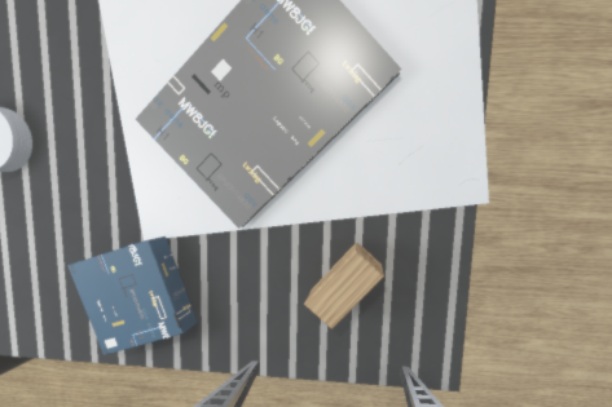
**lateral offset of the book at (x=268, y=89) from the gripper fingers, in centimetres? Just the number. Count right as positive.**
-6.4

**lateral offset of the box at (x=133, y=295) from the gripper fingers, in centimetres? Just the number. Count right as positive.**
-19.3

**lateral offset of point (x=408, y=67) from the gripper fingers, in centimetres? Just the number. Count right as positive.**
+5.8

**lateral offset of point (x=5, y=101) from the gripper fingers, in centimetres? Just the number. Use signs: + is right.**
-32.8

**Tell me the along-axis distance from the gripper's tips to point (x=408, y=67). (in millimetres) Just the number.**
165

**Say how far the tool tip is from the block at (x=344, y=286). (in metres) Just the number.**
0.117

